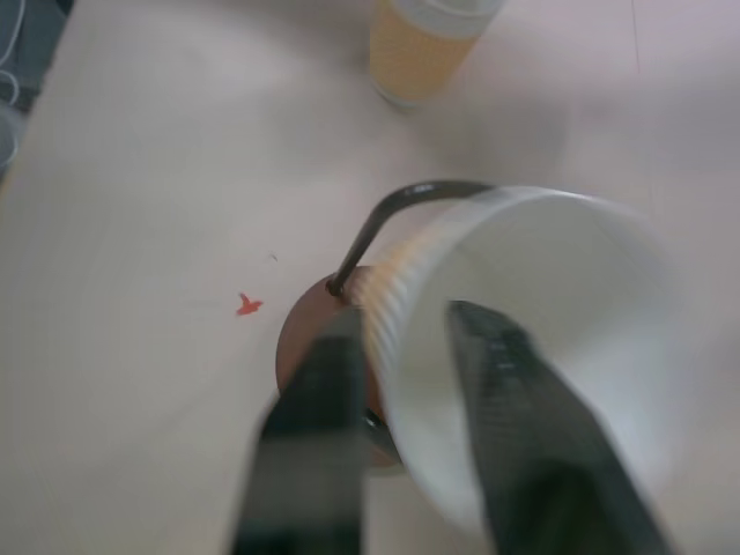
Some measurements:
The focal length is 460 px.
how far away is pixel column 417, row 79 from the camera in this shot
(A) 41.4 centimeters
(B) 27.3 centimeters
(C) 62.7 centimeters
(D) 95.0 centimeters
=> B
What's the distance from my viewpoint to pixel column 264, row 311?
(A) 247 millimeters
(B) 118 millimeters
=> A
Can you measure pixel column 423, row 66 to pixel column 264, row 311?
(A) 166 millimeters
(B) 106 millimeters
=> A
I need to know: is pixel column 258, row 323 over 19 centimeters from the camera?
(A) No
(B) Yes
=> B
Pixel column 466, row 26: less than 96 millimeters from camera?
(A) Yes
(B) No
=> B
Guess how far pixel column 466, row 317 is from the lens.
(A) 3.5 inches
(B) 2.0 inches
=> A
